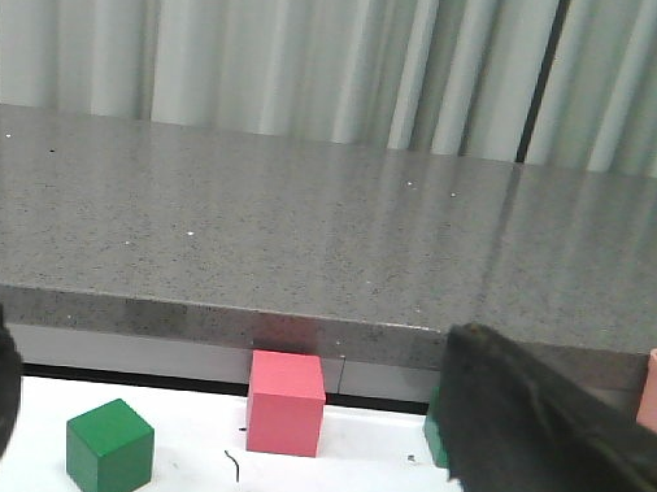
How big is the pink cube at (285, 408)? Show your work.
Actual span ≈ 7.9 cm
Edge pixels: (281, 452), (291, 355)
Span in the image = √((291 − 281)² + (452 − 355)²) = 98 px
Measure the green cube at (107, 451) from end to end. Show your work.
Actual span ≈ 7.4 cm
Edge pixels: (68, 473), (151, 428)
Span in the image = √((151 − 68)² + (473 − 428)²) = 94 px
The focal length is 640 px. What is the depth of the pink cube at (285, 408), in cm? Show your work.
Depth = focal length × actual span / span in the image = 640 × 7.9 / 98 = 51.6 cm
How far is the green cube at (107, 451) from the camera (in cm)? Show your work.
Depth = focal length × actual span / span in the image = 640 × 7.4 / 94 = 50.4 cm
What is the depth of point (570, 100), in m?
1.136
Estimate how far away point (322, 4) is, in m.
1.100
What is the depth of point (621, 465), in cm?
6.6
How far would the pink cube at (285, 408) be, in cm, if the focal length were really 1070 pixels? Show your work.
Depth = focal length × actual span / span in the image = 1070 × 7.9 / 98 = 86.3 cm
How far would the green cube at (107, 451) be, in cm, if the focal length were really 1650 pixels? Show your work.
Depth = focal length × actual span / span in the image = 1650 × 7.4 / 94 = 129.9 cm
